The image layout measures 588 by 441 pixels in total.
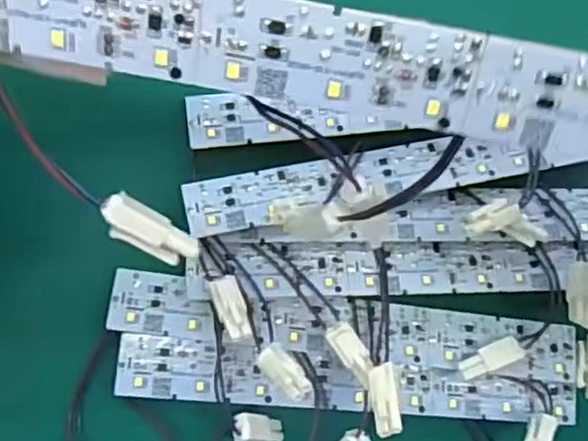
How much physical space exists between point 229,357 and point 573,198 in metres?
0.163

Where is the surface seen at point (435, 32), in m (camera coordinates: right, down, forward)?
(0.032, -0.042, 0.155)

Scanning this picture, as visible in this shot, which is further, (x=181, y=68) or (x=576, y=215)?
(x=576, y=215)

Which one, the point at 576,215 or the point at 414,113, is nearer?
the point at 414,113

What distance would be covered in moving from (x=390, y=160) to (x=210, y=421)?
131 millimetres

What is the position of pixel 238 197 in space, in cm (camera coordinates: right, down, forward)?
(-2.1, -0.9, 27.3)

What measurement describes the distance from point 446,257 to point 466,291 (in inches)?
0.66

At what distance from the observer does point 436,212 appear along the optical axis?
0.292 meters

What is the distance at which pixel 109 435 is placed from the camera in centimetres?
28.6

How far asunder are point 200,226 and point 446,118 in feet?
0.415

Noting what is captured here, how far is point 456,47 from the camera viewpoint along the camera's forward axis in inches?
6.14

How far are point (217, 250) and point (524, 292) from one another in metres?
0.128

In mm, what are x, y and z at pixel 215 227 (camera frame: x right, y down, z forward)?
(-29, 3, 266)

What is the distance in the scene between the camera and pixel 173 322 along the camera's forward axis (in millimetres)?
281

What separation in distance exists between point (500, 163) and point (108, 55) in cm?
17.7

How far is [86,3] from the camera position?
15.7cm

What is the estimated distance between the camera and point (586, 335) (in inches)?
11.59

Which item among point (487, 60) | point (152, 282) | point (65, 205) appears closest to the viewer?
point (487, 60)

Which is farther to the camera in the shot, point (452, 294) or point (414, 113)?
point (452, 294)

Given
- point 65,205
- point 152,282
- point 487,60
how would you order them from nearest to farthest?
point 487,60 < point 152,282 < point 65,205

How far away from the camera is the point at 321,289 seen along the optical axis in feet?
0.917

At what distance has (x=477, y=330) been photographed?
11.49 inches

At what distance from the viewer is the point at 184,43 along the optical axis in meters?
0.160
